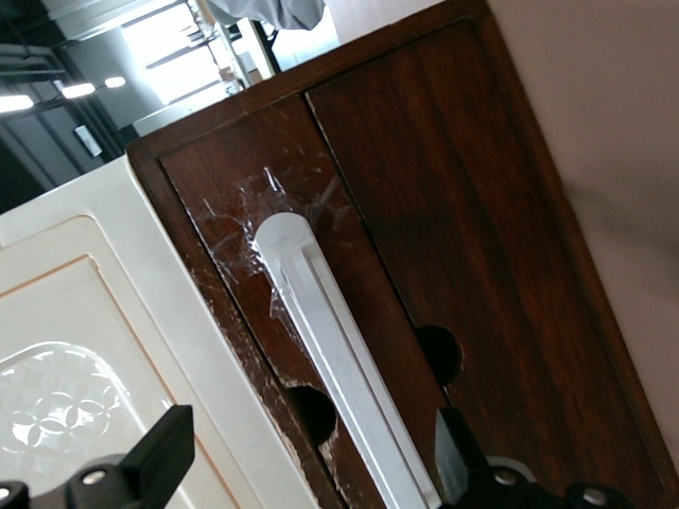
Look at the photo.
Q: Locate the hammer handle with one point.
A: I don't see any hammer handle in this image.
Q: Is a handle in the frame?
A: Yes.
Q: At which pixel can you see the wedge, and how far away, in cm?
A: I can't tell, because I don't see any wedge.
Q: Which one is less deep in the scene, the point at <358, 338> or the point at <386, 366>? Answer in a sentence.
A: In this photo, of the point at <358, 338> and the point at <386, 366>, the one closer to the camera is the point at <358, 338>.
